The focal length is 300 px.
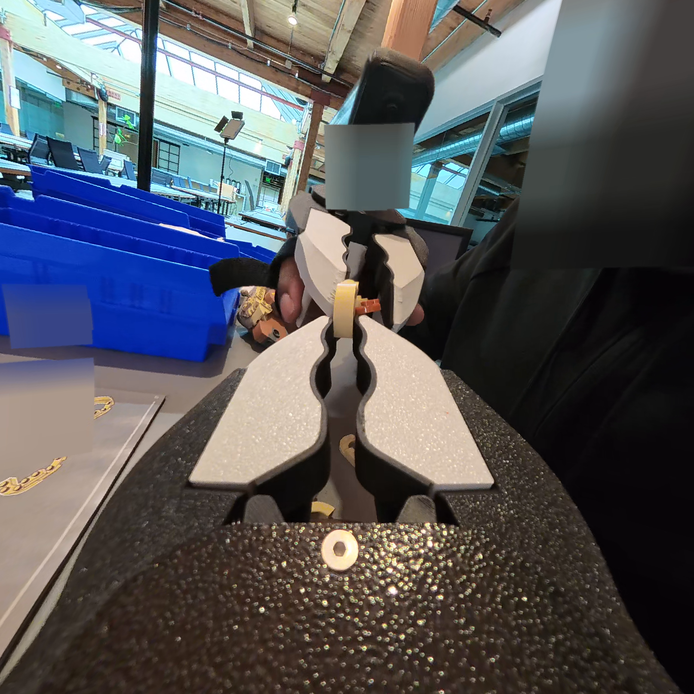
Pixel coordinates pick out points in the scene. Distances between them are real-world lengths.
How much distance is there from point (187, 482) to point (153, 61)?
1710mm

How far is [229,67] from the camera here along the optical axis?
4837 mm

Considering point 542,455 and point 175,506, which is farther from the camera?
point 542,455

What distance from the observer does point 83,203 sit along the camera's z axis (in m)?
0.553

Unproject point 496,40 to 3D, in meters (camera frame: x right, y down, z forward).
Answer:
(1.410, -2.891, 2.830)

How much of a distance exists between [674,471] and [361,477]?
23.0 cm

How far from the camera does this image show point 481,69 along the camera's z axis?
2989 mm

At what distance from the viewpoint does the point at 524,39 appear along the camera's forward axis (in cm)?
248.7

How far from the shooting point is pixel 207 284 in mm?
280

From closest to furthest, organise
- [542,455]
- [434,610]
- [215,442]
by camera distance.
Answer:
1. [434,610]
2. [215,442]
3. [542,455]

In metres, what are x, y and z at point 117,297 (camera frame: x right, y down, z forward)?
(-0.208, -0.045, 0.271)

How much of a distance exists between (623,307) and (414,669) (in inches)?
11.34

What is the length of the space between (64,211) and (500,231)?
560mm

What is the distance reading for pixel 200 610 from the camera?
43 mm

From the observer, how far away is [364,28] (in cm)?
383.0

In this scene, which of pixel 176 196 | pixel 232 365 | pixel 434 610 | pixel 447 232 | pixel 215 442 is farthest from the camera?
pixel 176 196

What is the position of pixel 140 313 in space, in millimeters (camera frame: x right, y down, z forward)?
(-195, -32, 282)

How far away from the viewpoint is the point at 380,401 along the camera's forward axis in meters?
0.083

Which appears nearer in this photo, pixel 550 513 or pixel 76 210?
pixel 550 513

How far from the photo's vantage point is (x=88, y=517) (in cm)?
15.4

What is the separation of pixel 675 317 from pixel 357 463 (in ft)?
0.842

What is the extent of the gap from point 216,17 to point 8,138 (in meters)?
3.410
